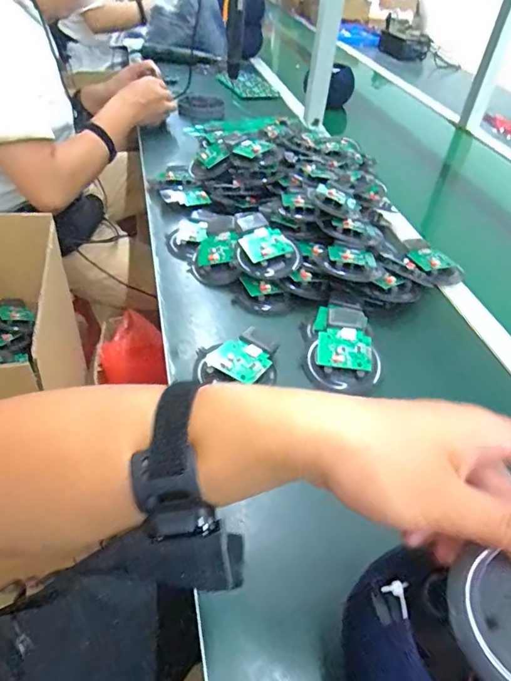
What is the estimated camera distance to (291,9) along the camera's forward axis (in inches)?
88.21

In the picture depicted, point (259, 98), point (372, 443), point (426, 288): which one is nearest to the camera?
point (372, 443)

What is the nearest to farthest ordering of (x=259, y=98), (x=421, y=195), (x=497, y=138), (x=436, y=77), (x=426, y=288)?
(x=426, y=288) < (x=497, y=138) < (x=259, y=98) < (x=436, y=77) < (x=421, y=195)

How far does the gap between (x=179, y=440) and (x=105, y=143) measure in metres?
0.84

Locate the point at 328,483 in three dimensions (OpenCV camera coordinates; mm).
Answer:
(39, 76, 250)

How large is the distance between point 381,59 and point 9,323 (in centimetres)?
170.9

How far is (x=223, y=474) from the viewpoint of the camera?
0.27 meters

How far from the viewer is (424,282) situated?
65.1 cm

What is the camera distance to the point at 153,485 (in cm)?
25.8

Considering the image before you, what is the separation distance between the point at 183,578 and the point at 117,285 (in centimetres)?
89.5

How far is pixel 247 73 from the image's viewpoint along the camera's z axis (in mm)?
1343

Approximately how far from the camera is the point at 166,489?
257 millimetres

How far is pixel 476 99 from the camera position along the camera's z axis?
1.17m

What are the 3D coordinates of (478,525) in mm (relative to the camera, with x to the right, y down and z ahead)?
(111, 92, 234)

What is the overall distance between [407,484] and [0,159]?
0.88 metres

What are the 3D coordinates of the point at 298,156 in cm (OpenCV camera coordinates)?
(7.4, -31.6, 81.0)

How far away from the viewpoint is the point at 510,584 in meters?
0.23

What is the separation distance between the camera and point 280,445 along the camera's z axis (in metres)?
0.25

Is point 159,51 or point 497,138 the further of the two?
point 159,51

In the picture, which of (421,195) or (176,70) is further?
(421,195)

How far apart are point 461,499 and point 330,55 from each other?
3.601 ft

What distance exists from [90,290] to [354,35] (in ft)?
5.01

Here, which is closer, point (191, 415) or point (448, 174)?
point (191, 415)
